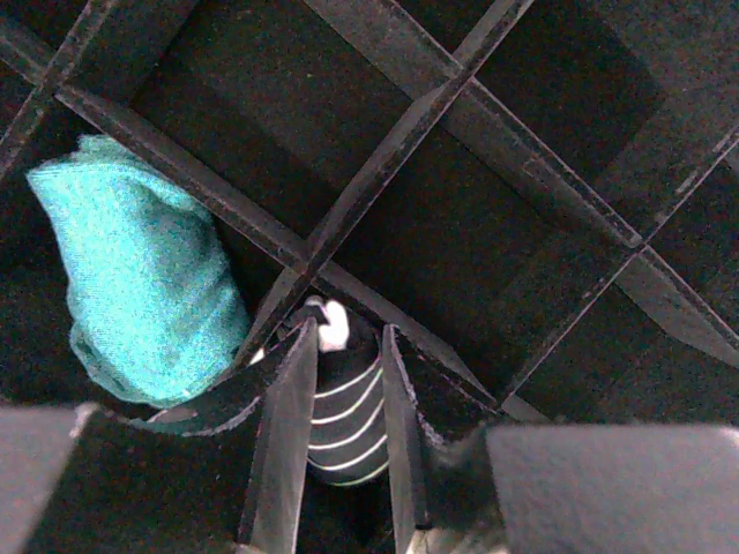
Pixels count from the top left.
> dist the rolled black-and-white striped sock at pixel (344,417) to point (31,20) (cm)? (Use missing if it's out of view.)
roughly 18.0cm
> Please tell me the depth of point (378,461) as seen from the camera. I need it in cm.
roughly 17.8cm
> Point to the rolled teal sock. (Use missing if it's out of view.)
(140,278)
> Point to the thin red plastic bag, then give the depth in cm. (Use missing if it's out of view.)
missing
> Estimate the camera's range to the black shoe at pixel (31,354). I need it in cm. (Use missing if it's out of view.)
missing
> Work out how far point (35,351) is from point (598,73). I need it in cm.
roughly 26.3cm
